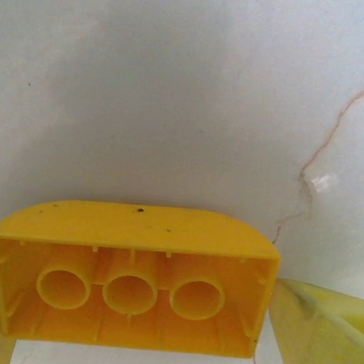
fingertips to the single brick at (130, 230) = 1.2 in
